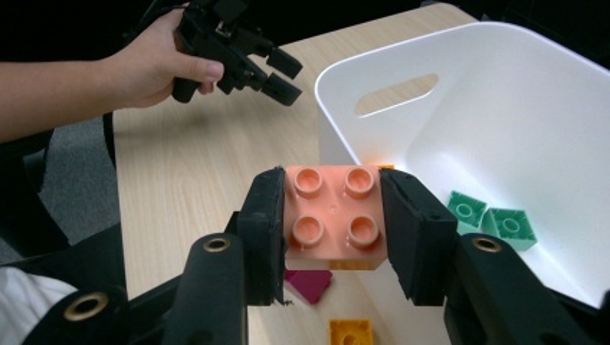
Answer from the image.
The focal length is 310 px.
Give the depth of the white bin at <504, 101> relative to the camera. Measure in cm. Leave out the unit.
26.7
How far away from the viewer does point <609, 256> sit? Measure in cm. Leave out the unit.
23.3
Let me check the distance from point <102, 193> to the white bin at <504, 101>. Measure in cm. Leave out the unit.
122.2
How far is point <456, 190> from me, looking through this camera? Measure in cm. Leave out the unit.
31.7
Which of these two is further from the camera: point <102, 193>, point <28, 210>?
point <102, 193>
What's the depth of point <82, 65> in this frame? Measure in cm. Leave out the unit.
30.3
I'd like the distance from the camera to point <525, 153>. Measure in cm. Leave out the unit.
26.7
